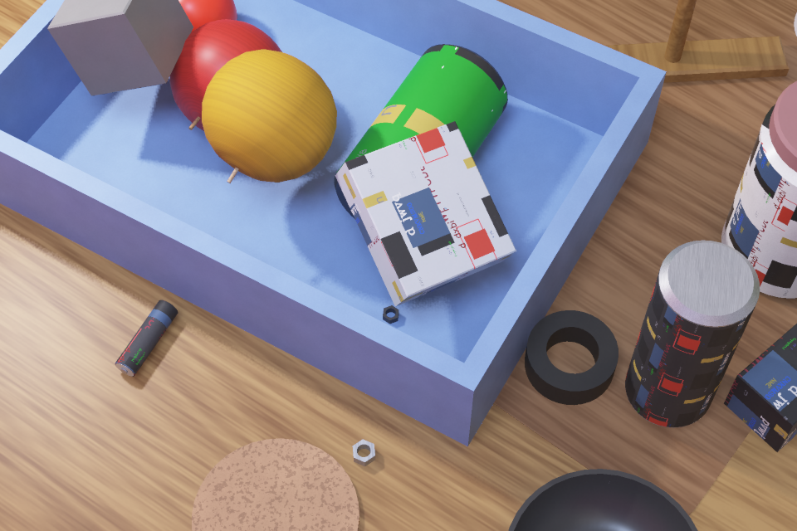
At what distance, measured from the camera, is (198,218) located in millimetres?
884

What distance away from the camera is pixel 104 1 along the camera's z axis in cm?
83.3

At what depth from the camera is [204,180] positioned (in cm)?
90.0

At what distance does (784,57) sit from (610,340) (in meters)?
0.270

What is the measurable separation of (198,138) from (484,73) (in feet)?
0.663

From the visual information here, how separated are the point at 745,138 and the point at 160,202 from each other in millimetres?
400

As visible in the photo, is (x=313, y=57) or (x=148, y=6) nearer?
(x=148, y=6)

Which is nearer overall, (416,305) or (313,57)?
(416,305)

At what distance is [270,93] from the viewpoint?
2.583 ft

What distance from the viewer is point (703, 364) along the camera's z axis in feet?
2.408

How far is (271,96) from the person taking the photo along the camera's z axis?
0.787 m

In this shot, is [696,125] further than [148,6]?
Yes

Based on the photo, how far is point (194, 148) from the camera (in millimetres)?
914

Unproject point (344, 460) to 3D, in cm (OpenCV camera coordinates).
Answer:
(-3.2, 11.6, 79.9)

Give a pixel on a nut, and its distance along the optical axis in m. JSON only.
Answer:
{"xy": [364, 445], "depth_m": 0.799}

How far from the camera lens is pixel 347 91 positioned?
940 mm

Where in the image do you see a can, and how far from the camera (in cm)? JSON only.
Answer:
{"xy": [690, 332], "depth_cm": 70.7}

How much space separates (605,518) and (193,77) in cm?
37.6

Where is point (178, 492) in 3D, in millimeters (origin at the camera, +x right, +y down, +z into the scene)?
(-129, 133, 788)
